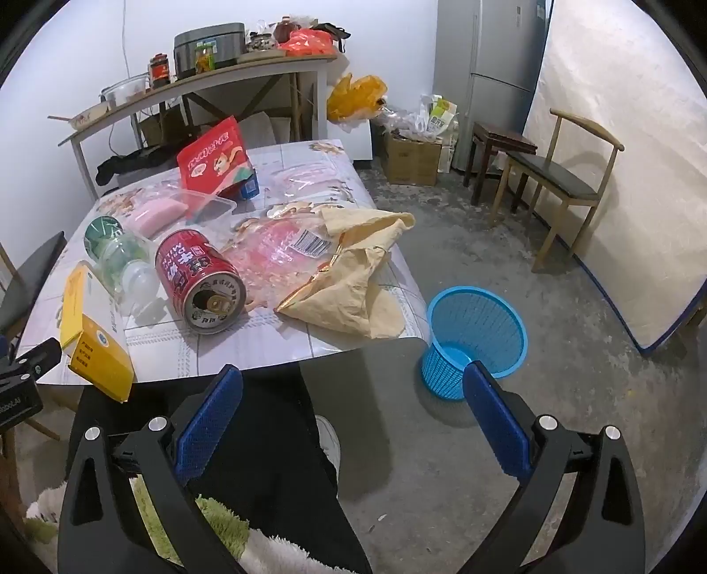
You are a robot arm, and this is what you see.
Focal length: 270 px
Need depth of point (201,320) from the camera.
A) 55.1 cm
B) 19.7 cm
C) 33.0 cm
B)
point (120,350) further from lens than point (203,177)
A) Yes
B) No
B)
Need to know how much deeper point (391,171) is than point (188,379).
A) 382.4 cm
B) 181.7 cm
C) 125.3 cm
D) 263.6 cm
C)
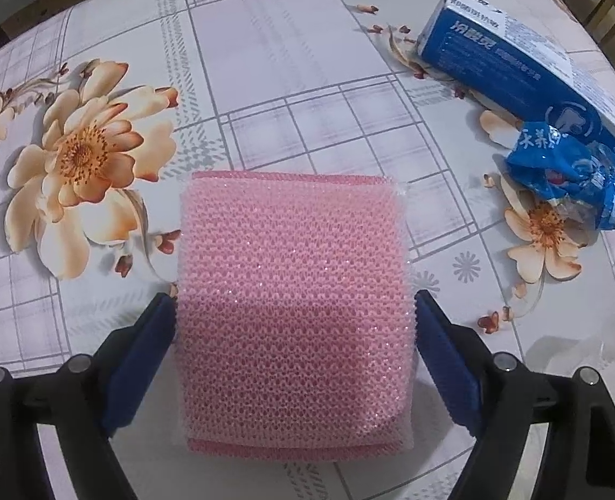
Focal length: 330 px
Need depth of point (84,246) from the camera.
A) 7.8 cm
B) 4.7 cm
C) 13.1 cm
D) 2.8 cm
C)
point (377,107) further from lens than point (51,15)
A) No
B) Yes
A)
